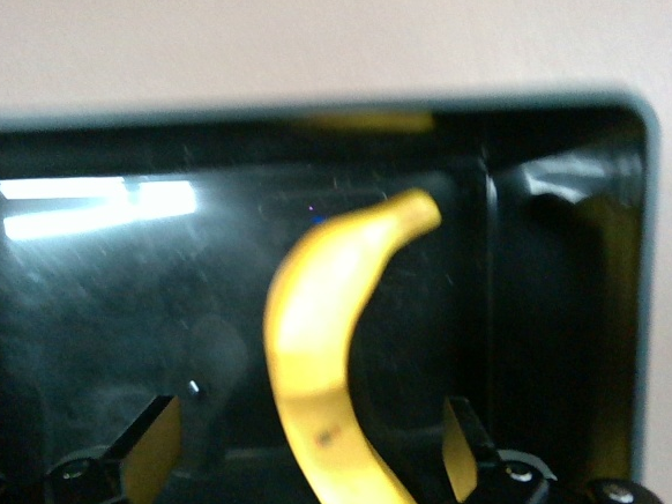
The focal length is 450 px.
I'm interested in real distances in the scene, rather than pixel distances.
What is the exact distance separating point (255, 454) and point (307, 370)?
7.9 centimetres

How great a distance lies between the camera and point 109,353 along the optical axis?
0.735 feet

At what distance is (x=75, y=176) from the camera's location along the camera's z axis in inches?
8.39

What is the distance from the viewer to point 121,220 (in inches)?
8.52

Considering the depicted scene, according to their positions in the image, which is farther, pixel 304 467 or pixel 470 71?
pixel 470 71

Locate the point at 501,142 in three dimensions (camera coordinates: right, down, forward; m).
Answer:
(0.071, -0.047, 0.191)

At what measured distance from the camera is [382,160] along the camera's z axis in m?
0.21

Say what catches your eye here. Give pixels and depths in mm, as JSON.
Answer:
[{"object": "banana", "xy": [319, 363], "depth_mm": 185}, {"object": "box wall", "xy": [312, 126], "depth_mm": 145}]

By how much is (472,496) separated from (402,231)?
0.385 feet

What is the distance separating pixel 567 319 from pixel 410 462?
0.369 feet

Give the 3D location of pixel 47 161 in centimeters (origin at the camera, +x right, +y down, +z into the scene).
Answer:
(-12.6, -4.0, 19.5)

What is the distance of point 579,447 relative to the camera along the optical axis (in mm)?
174

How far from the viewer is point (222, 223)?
21.7 cm

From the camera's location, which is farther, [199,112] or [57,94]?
[57,94]

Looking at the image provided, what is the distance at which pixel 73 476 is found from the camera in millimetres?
102

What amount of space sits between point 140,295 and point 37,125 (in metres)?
0.11

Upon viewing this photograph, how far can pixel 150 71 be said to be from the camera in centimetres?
20.9

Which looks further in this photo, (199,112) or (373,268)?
(373,268)
